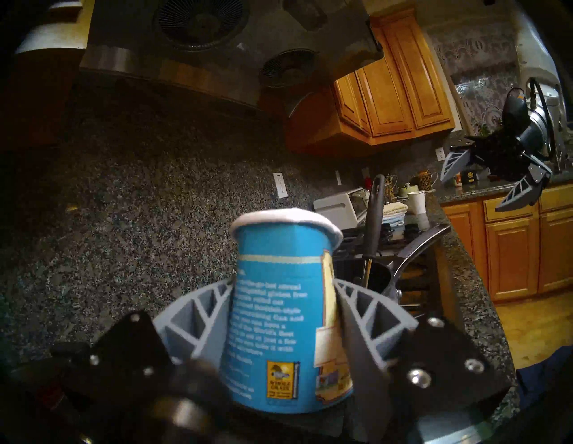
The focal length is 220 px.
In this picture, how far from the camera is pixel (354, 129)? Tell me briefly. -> Measured from the camera, pixel (354, 129) is 1.126 m away.
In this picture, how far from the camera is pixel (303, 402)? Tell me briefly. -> Measured from the camera, pixel (303, 402) is 0.082 m away.
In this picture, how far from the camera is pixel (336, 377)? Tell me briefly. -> Measured from the camera, pixel (336, 377) is 0.088 m away.
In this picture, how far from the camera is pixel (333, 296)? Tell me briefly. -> Measured from the camera, pixel (333, 296) is 0.095 m away.
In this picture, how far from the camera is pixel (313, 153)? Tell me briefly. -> Measured from the camera, pixel (313, 153) is 1.244 m away.
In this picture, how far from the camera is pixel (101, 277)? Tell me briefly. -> Measured from the camera, pixel (101, 277) is 0.379 m away.
